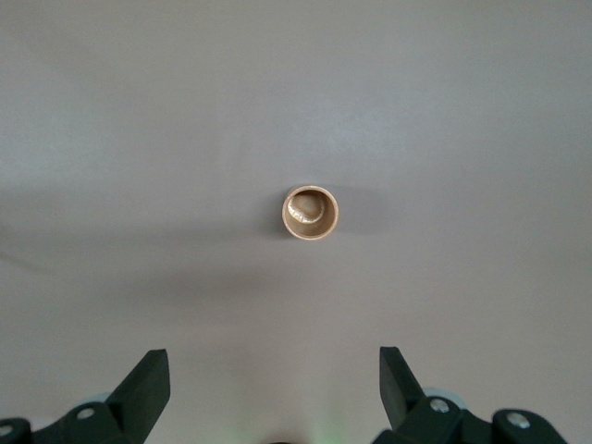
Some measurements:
### Say which is more distant from the camera: pixel column 141, row 411 or pixel column 551, row 73.
pixel column 551, row 73

### Report the depth value at pixel column 272, row 339. Measure in m. Just the number.
0.677

### In this image, is pixel column 497, row 77 over 0.27 m away from the camera?
Yes.

### Give me the depth of pixel column 452, row 327. Measure in m. Just the number.
0.674

### How far would I have to move to get from pixel column 551, row 73 to pixel column 399, row 216 in a straight line? Measure in m. Just the number.
0.350

### distance camera pixel column 399, row 216
Measure in m. Just the number.
0.639

### Depth reading at pixel column 363, row 308? Measure in m. Just the number.
0.668

